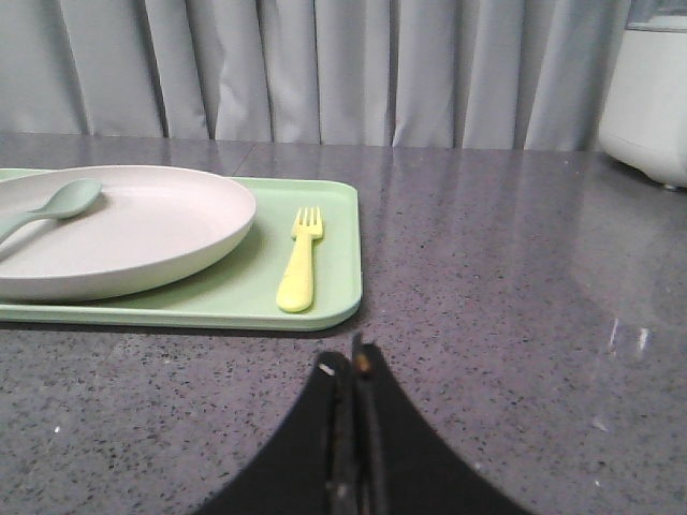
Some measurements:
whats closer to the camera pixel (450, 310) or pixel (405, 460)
Pixel (405, 460)
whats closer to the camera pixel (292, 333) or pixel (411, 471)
Pixel (411, 471)
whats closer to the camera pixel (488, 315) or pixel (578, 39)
Pixel (488, 315)
